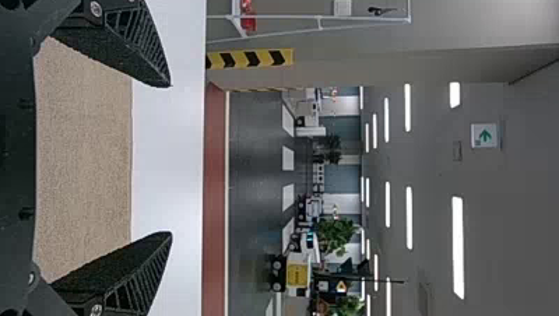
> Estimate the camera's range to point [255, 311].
435.1 cm
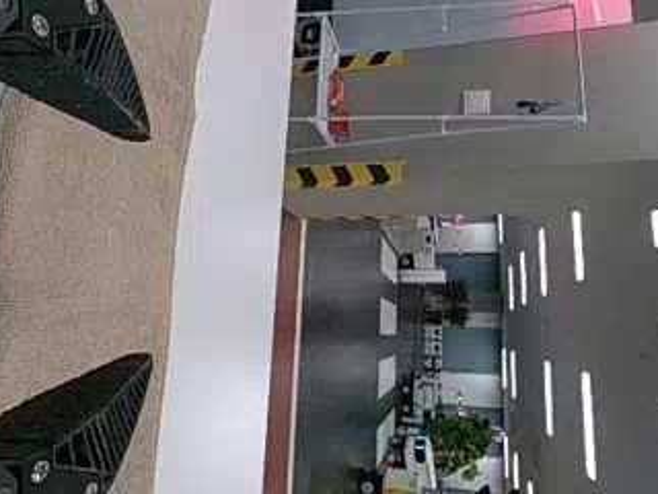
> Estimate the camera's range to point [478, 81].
218.5 cm
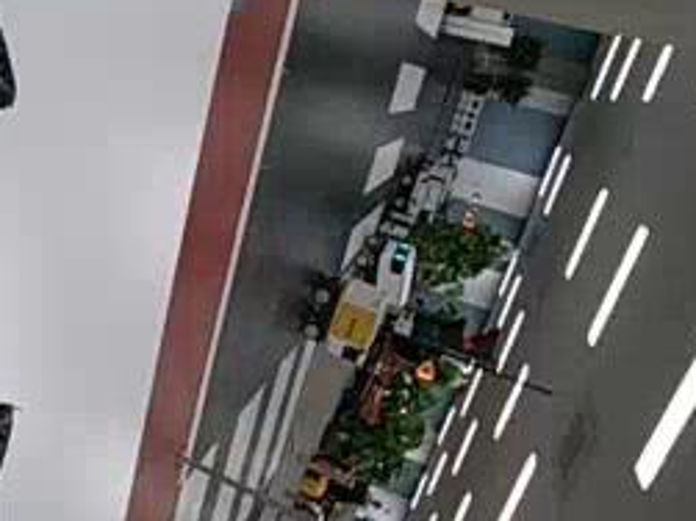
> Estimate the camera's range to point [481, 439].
1032.5 cm
